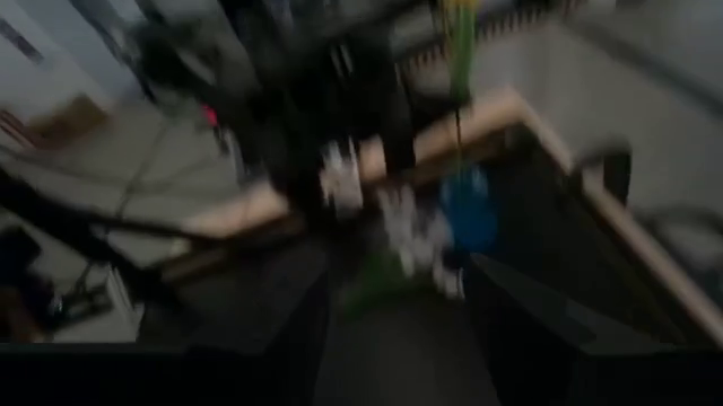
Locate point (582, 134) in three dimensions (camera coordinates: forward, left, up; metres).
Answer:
(1.678, -0.997, 0.319)

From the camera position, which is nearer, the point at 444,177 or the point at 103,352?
the point at 103,352

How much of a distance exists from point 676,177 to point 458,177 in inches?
54.45

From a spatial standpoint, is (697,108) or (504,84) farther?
(504,84)

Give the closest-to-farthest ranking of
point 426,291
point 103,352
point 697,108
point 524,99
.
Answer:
point 103,352 → point 426,291 → point 697,108 → point 524,99

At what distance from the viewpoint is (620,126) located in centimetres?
162.5

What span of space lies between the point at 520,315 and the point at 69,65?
5.92 meters

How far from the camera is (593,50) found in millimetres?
2076

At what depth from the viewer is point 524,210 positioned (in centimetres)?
51.0

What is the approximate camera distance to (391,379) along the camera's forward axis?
1.386 feet

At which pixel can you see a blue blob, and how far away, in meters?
(465,211), 0.455 meters

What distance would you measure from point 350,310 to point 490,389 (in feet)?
0.66

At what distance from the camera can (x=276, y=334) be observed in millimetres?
62

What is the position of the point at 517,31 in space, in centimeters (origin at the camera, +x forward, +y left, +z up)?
(255.9, -107.1, 121.1)

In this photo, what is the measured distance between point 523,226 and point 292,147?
12.63 inches

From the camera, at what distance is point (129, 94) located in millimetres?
4886

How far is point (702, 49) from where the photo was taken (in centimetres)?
176.0

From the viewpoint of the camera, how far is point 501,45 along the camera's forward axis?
8.239 ft
